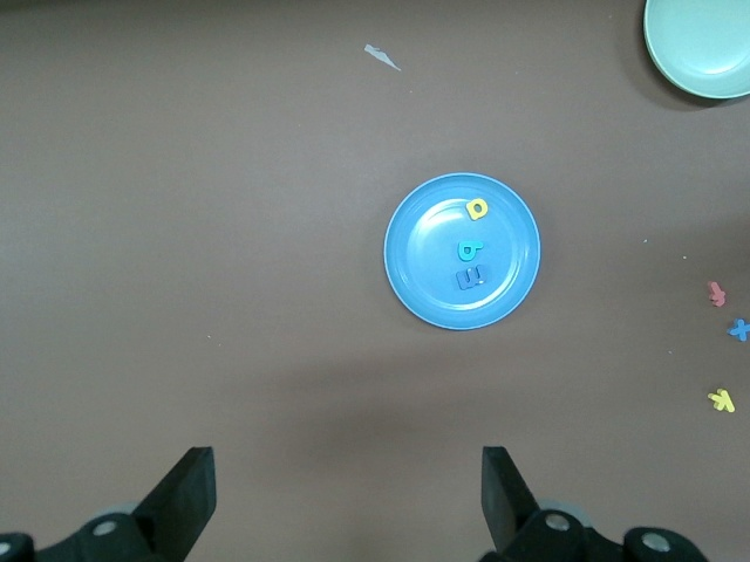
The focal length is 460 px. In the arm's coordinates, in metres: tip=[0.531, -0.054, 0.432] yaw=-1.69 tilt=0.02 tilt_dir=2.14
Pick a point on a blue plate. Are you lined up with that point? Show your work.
Blue plate: at (459, 268)
Where the gripper would land: (377, 299)
Gap right in the picture: about 0.107 m
Gap up in the picture: about 0.040 m
Picture right, in the arm's axes = (cos(yaw), sin(yaw)) = (cos(-1.69), sin(-1.69)) = (-0.119, -0.993)
Picture up, in the arm's axes = (-sin(yaw), cos(yaw)) = (0.993, -0.119)
Move = gap right * picture right + gap up * picture up = 0.107 * (-0.119, -0.993) + 0.040 * (0.993, -0.119) = (0.027, -0.111) m
Goal = tip + move = (0.531, -0.054) + (0.027, -0.111) = (0.558, -0.165) m
Length of the move = sqrt(0.027^2 + (-0.111)^2) = 0.114 m
Lined up (within 0.02 m)? 0.114 >= 0.02, so no
